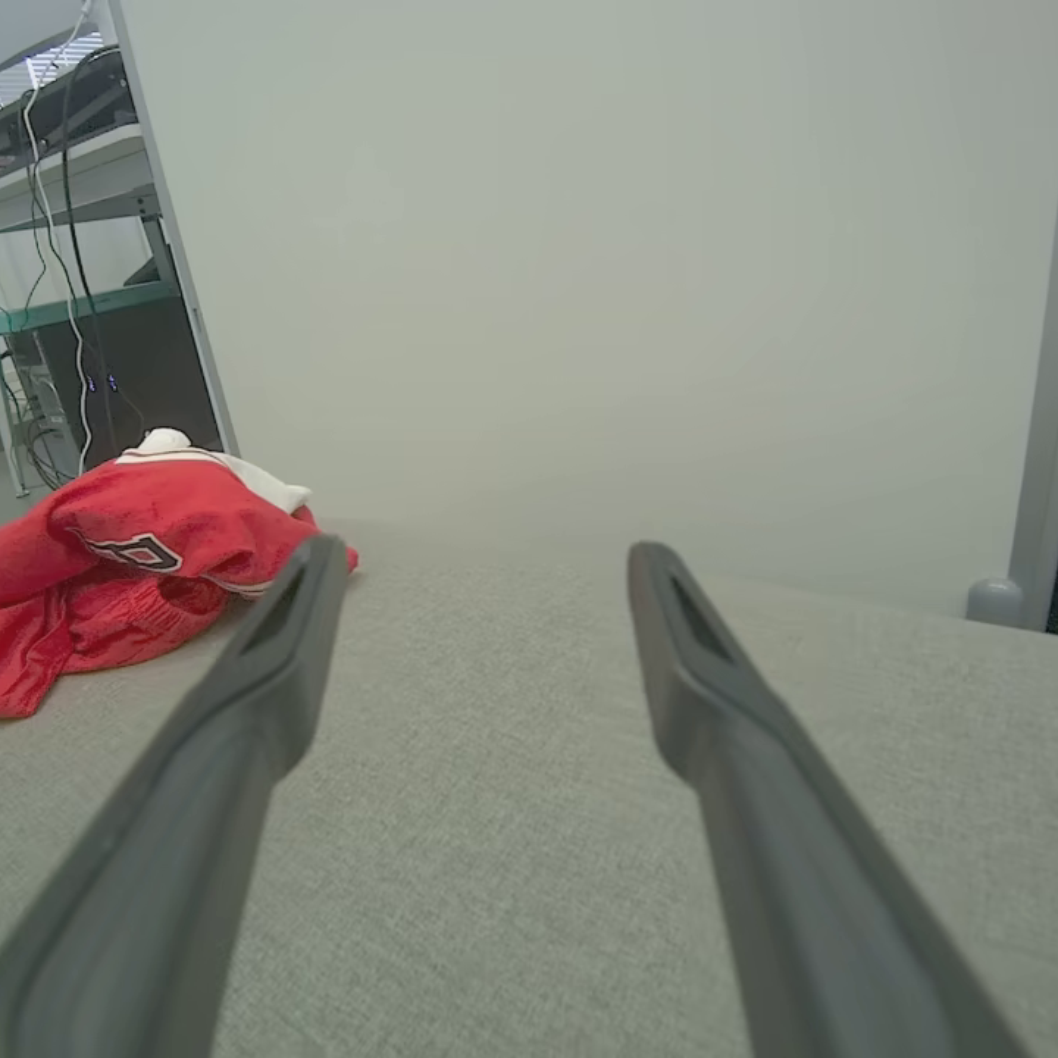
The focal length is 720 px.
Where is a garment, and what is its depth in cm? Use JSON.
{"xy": [74, 589], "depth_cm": 41.7}
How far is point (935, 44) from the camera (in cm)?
47.9
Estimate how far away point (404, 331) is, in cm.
83.4
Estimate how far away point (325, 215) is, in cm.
83.2
